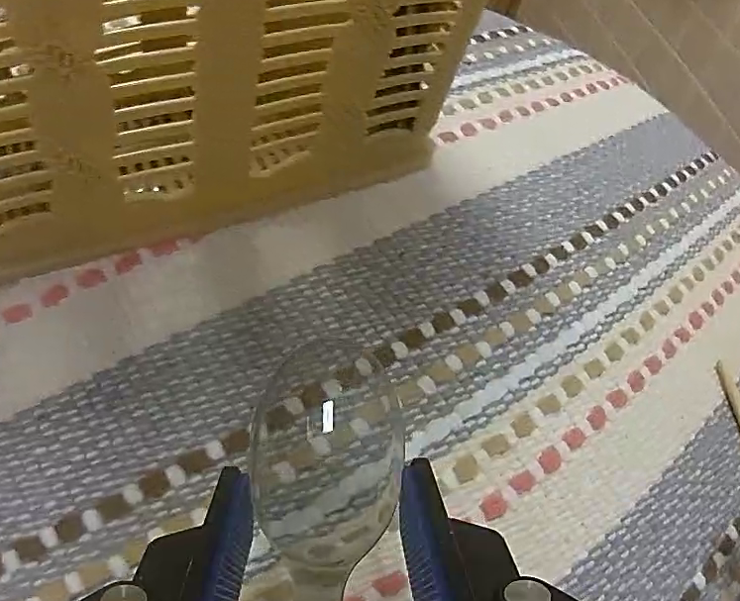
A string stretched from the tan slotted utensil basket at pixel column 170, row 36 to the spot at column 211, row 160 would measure 5 centimeters.
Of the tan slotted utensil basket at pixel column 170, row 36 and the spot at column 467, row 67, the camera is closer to the tan slotted utensil basket at pixel column 170, row 36.
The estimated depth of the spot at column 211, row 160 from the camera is 18 centimeters.
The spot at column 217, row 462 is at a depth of 16 centimeters.
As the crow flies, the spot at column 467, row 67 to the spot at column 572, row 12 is 85 centimeters.
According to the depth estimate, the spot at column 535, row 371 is 20 centimeters from the camera.
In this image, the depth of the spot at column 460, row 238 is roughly 23 centimeters.
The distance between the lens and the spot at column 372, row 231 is 22 centimeters.
